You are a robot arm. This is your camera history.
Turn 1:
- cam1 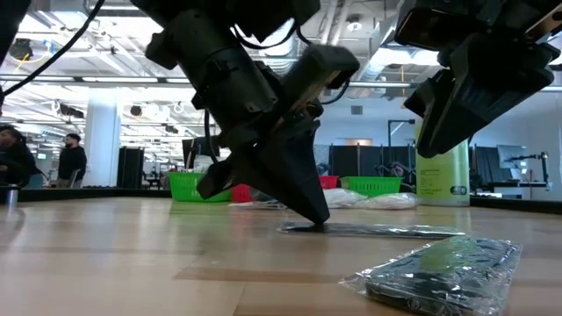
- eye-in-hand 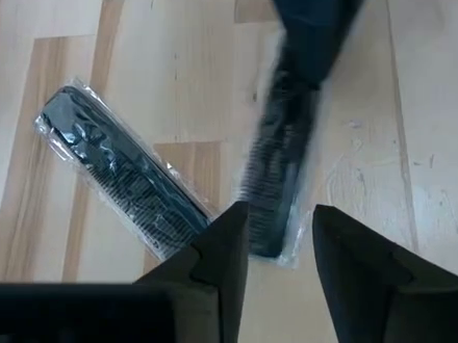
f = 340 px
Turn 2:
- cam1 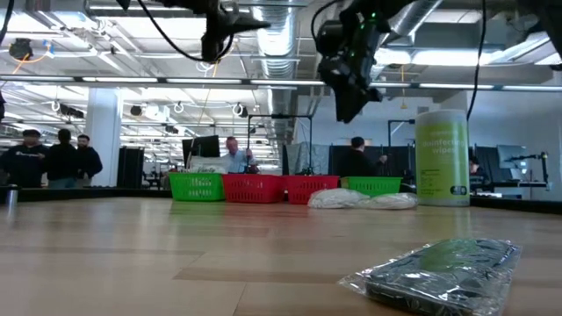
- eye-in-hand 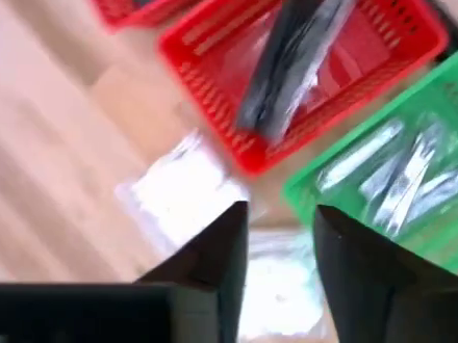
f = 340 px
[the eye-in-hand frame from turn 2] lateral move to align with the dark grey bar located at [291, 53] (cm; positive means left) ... -2
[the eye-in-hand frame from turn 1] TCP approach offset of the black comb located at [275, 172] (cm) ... 6
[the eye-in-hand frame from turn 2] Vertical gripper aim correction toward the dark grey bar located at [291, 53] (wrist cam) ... up
